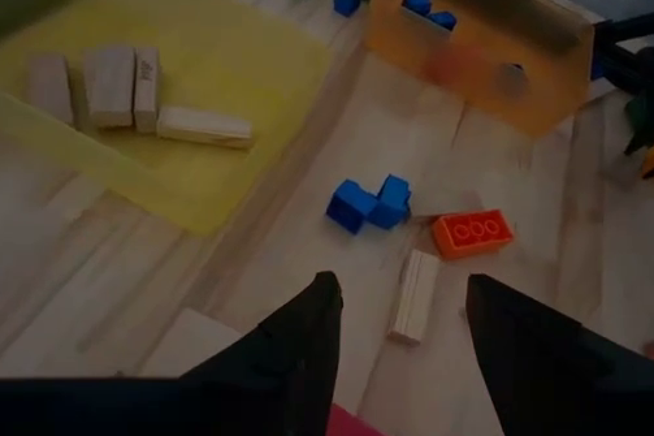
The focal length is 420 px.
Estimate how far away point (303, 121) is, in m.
0.395
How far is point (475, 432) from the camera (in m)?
0.296
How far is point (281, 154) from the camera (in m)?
0.369
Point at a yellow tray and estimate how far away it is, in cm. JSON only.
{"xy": [243, 64], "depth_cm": 40.0}
